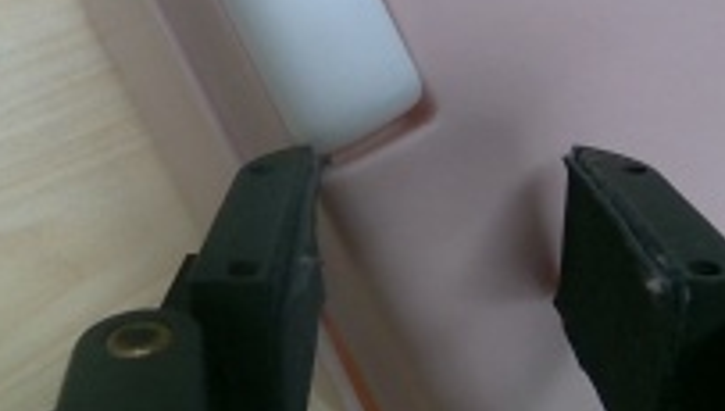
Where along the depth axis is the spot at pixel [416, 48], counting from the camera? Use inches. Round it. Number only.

4

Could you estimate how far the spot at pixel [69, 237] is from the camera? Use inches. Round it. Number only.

9

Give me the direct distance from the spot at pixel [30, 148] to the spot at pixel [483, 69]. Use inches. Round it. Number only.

6

